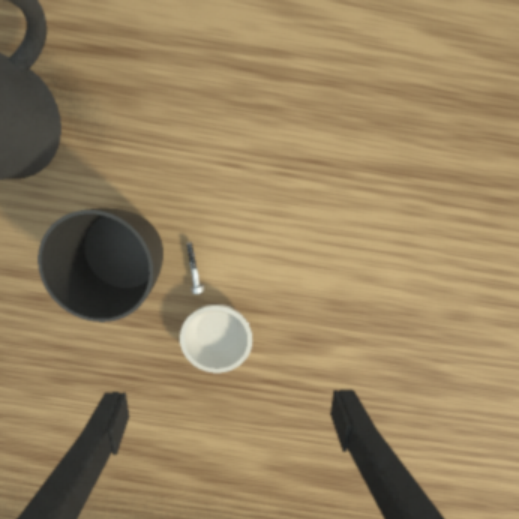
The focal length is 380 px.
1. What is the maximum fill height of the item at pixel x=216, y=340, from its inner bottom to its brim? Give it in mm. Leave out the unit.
15
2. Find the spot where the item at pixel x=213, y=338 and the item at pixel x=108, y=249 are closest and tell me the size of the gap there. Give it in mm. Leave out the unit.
33
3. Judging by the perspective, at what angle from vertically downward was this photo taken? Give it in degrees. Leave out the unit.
12
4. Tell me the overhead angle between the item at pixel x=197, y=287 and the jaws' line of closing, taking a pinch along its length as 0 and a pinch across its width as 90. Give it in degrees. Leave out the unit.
82
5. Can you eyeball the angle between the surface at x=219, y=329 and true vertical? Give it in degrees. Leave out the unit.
90
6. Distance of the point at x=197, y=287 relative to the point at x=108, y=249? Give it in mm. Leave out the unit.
67
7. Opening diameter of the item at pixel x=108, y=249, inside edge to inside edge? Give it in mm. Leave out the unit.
62
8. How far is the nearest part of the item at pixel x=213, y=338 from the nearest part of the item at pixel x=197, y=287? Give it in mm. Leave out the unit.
10
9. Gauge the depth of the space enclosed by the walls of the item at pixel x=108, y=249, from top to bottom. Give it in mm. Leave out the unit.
50
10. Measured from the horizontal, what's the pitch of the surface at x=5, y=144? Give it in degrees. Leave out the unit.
90
